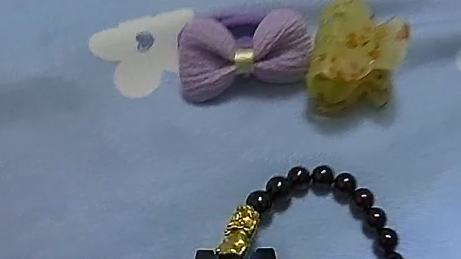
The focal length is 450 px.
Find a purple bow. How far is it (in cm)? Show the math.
Position in the image: (269, 45)
Opposite edges: (178, 62), (311, 47)
Size in pixels = sqrt((311 - 178)^2 + (62 - 47)^2) = 134 px
Real size: about 4.1 cm
Depth = focal length * real size / size in pixels = 450 * 4.1 / 134 = 13.8 cm
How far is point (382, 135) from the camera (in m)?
0.123
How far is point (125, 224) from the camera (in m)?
0.115
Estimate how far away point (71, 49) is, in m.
0.145
